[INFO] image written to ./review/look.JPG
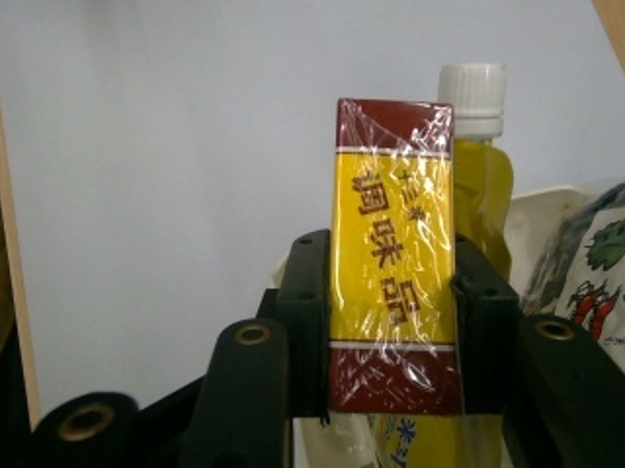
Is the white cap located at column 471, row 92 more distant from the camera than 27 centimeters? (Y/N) N
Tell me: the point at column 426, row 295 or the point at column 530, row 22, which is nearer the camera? point at column 426, row 295
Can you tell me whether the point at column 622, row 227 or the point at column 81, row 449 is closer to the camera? point at column 81, row 449
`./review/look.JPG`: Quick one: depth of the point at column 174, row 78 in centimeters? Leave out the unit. 33
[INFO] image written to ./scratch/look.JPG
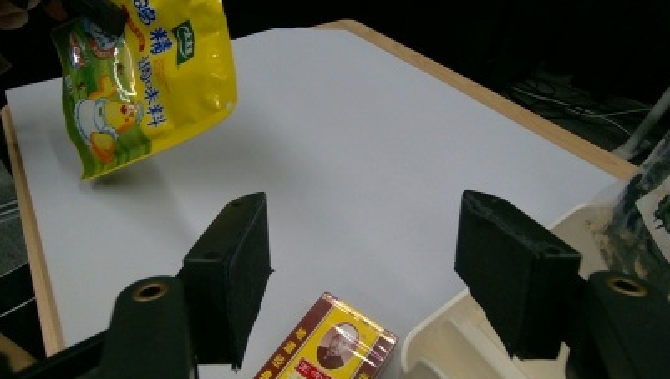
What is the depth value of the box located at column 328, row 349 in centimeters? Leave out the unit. 23
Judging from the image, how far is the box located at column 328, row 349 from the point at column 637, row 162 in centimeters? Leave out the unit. 177
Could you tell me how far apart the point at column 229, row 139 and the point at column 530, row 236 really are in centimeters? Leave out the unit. 38
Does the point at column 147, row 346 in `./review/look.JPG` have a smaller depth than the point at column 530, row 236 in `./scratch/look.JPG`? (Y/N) N
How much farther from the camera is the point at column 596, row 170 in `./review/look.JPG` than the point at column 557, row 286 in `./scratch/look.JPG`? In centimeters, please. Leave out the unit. 27
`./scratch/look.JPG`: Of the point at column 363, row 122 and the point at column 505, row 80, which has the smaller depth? point at column 363, row 122
